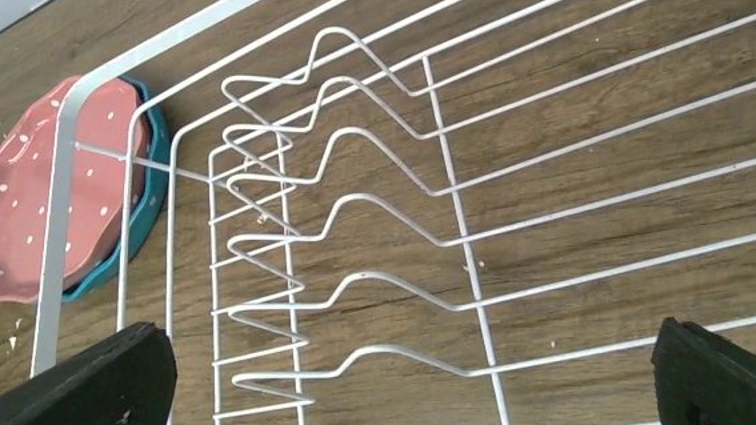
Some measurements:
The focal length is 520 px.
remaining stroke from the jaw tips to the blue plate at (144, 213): 25.8 cm
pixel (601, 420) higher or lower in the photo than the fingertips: Lower
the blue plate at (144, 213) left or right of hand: Left
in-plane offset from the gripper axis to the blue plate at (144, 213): 19.7 cm to the left, 12.3 cm down
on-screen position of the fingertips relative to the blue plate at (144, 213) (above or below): Below
